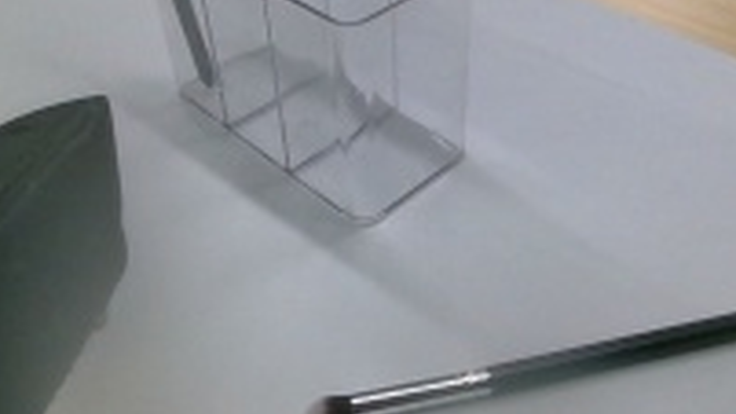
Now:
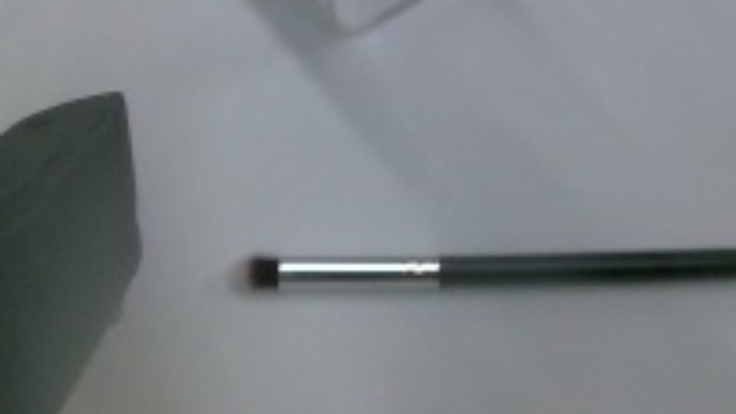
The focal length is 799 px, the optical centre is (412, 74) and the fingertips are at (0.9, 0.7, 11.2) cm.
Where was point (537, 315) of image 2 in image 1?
[582, 400]
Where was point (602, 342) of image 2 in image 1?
[644, 410]
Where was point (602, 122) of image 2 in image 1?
[593, 250]
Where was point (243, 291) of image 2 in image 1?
out of view
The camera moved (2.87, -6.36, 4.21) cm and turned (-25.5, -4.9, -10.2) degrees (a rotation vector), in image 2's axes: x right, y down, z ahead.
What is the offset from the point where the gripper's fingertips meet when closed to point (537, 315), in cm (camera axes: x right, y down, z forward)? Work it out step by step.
Match in image 1: (582, 400)
Lens distortion: small
With the camera's turn undone = (582, 400) rotated by (25.5, 4.9, 10.2) degrees = (612, 61)
Shift in y = 61 - 315 = -254 px
Pixels from centre = 61 - 74 = -13 px
Depth = (focal length * move down - pixels from centre * move ahead) / shift = (799 * (-6.36) - (-13) * 4.21) / (-254) = (-5081.64 - (-54.73)) / (-254) = -5026.91 / (-254) = 19.8 cm
Right of the camera = (x - centre x) * depth / focal length = (537 - 412) * 19.8 / 799 = 3.1 cm
Down from the camera = (y - centre y) * depth / focal length = (315 - 74) * 19.8 / 799 = 6.0 cm
From the fingertips = (right, down, depth) - fingertips = (3.1, 6.0, 19.8) - (0.9, 0.7, 11.2) = (2.2, 5.3, 8.6) cm
Would the fingertips close on that exact spot? no
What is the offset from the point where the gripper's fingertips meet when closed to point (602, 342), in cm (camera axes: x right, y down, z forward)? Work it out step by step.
Match in image 1: (644, 410)
Lens distortion: small
With the camera's turn undone = (644, 410) rotated by (25.5, 4.9, 10.2) degrees = (667, 80)
Shift in y = 80 - 342 = -262 px
Pixels from centre = 80 - 74 = 6 px
Depth = (focal length * move down - pixels from centre * move ahead) / shift = (799 * (-6.36) - 6 * 4.21) / (-262) = (-5081.64 - 25.26) / (-262) = -5106.9 / (-262) = 19.5 cm
Right of the camera = (x - centre x) * depth / focal length = (602 - 412) * 19.5 / 799 = 4.6 cm
Down from the camera = (y - centre y) * depth / focal length = (342 - 74) * 19.5 / 799 = 6.5 cm
From the fingertips = (right, down, depth) - fingertips = (4.6, 6.5, 19.5) - (0.9, 0.7, 11.2) = (3.7, 5.8, 8.3) cm
Would the fingertips close on that exact spot? no
